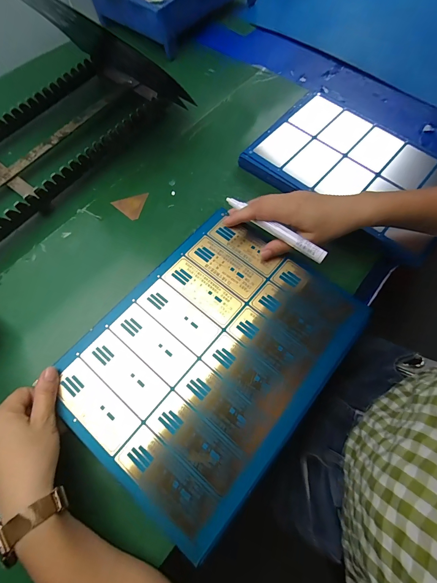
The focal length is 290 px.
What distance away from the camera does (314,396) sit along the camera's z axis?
0.304 metres

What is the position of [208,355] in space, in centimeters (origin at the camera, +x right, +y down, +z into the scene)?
(-1.1, 7.0, 31.6)

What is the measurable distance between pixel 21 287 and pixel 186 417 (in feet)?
0.903

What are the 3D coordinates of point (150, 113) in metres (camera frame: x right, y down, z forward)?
(-0.105, -0.276, 0.451)

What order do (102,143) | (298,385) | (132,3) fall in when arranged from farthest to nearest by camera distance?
(132,3)
(102,143)
(298,385)

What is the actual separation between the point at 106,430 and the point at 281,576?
286 mm

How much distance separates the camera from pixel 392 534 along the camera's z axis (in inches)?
7.85

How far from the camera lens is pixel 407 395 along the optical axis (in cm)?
33.8

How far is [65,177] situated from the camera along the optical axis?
0.401 m

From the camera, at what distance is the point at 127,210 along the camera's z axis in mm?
421

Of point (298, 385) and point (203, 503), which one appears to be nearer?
point (203, 503)

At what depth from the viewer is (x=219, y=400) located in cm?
29.7

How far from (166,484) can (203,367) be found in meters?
0.111

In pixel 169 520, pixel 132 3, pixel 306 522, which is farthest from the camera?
pixel 132 3

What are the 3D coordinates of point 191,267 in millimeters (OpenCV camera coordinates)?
(-33, -29, 358)

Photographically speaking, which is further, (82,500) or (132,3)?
(132,3)

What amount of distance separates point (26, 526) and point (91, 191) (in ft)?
1.276

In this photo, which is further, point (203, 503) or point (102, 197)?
point (102, 197)

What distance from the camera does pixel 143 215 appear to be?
41.9cm

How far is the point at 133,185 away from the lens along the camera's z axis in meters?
0.433

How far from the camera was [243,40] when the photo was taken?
586mm

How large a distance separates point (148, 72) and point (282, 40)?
0.901 feet

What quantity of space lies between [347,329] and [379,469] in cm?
13.6
